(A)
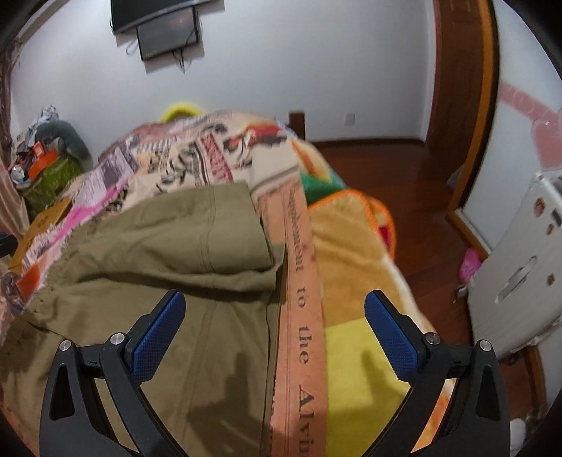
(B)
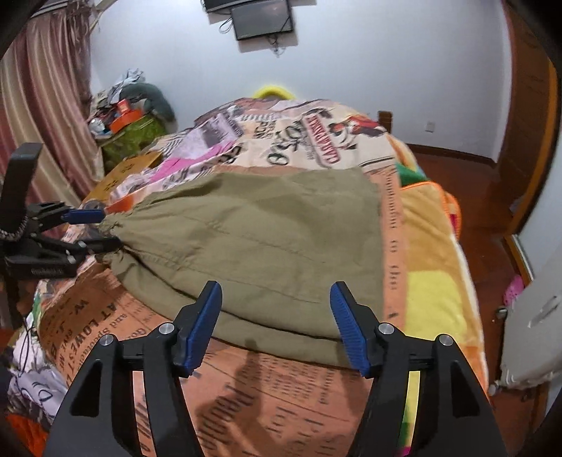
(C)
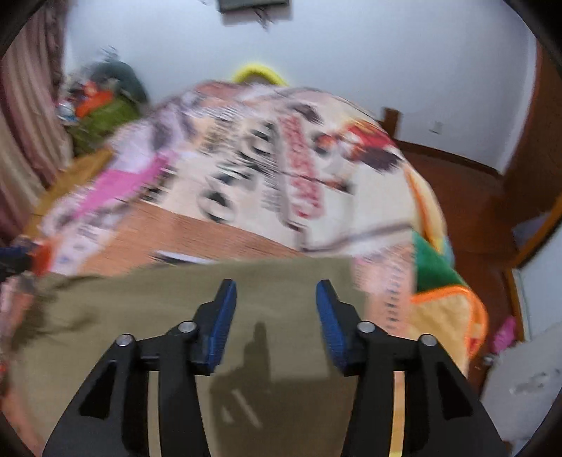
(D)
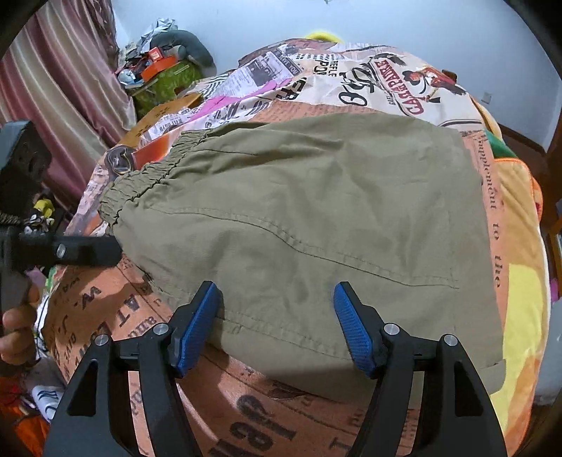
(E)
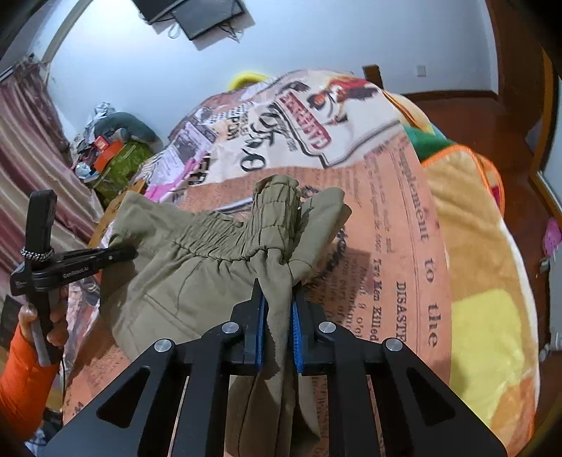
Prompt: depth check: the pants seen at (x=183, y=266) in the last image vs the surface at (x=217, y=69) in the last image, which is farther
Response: The surface at (x=217, y=69) in the last image.

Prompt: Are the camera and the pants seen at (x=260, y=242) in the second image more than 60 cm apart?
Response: No.

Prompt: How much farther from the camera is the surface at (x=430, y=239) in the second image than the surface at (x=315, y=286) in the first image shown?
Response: 3.6 cm.

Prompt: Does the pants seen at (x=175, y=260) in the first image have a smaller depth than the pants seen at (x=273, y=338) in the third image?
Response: No.

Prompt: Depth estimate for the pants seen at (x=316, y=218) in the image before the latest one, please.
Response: About 15.0 cm.

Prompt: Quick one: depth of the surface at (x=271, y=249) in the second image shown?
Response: About 24.3 cm.

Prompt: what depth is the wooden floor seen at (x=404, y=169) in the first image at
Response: About 136.9 cm.

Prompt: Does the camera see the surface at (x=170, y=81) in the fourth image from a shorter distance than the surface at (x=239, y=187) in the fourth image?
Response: No.

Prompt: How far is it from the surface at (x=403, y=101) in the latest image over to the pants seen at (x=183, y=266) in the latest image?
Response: About 41.4 cm.

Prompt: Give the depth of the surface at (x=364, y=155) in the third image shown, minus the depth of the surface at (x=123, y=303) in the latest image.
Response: 9.9 cm.

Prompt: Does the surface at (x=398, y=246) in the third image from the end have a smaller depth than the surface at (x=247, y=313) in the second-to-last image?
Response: No.

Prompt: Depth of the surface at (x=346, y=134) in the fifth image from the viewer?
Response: About 31.1 cm.

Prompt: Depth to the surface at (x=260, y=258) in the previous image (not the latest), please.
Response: About 12.7 cm.

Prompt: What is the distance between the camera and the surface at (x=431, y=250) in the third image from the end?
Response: About 20.9 cm.

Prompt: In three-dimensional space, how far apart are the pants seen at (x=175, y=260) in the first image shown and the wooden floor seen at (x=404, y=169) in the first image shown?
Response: About 166.4 cm.

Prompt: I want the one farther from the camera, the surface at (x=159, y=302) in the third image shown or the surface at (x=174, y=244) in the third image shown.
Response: The surface at (x=174, y=244) in the third image shown.

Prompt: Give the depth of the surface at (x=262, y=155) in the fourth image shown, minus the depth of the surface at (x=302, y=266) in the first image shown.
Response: -4.7 cm.

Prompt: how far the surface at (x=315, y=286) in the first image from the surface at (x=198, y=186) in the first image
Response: About 27.5 cm.

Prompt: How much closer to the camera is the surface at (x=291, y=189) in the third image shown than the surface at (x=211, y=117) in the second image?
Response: 45.1 cm.

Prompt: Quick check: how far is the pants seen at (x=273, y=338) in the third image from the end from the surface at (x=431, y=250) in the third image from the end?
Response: About 20.4 cm.

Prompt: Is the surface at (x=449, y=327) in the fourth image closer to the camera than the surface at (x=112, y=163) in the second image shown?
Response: Yes.

